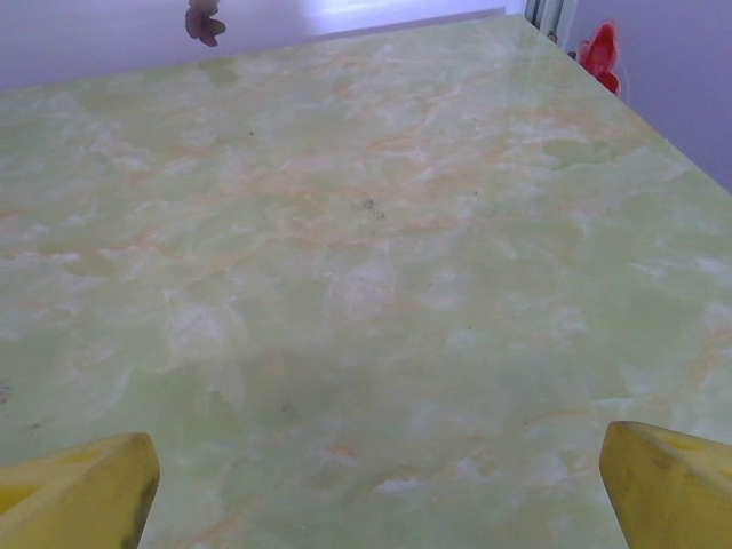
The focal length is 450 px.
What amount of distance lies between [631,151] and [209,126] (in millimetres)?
271

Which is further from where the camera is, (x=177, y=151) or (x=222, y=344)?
(x=177, y=151)

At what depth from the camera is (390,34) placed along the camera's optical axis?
38.7 cm

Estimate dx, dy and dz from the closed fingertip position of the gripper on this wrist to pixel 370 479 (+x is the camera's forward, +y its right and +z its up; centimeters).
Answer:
(5.9, -0.1, -3.4)

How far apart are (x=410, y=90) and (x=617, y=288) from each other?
0.203 metres

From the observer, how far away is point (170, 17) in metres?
0.369

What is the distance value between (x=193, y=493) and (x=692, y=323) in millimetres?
207

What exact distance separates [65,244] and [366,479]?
0.202 m

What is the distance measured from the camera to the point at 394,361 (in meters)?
0.181

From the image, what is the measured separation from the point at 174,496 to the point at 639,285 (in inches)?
8.19

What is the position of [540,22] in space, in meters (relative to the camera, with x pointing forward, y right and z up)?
(0.417, 0.162, 0.240)

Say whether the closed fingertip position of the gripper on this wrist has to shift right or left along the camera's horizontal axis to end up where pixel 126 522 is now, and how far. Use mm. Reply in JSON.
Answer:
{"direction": "left", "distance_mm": 48}

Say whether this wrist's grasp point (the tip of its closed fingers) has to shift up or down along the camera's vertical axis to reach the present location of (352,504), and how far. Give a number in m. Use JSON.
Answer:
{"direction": "down", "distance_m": 0.040}

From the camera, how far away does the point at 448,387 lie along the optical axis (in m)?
0.173

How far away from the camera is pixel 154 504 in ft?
0.493

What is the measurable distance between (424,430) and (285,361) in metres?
0.063

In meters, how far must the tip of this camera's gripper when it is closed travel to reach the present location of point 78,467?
0.055

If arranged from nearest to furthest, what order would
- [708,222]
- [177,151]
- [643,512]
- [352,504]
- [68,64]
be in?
[643,512], [352,504], [708,222], [177,151], [68,64]

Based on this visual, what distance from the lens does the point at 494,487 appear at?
0.488ft

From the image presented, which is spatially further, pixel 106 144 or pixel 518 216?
pixel 106 144

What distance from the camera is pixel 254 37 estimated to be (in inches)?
15.52

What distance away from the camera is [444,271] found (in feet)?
0.691

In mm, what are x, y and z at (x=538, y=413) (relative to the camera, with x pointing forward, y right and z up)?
(164, 63, -51)

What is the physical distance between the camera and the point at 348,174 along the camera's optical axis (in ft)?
0.860

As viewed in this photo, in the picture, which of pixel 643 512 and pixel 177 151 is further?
pixel 177 151

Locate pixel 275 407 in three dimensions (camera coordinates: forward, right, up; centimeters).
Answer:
(17.1, -3.6, -5.1)

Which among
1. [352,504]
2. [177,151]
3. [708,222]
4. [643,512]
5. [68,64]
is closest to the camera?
[643,512]
